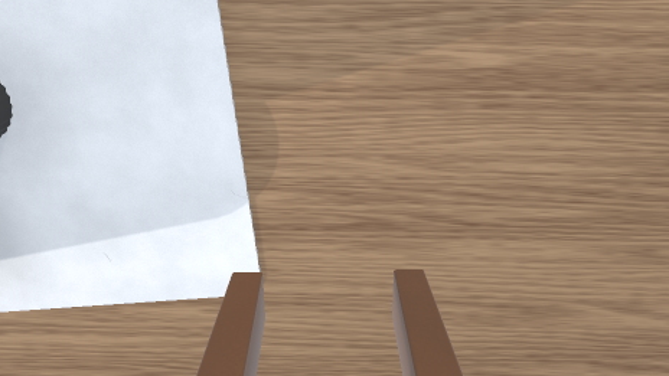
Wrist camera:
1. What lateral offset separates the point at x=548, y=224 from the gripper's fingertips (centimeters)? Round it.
Close to 13 centimeters to the right.
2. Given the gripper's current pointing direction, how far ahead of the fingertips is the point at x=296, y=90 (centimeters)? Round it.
15 centimeters.
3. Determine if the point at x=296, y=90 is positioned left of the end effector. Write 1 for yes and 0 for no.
1
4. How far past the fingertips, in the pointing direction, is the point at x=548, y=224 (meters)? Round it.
0.15 meters in the pointing direction.
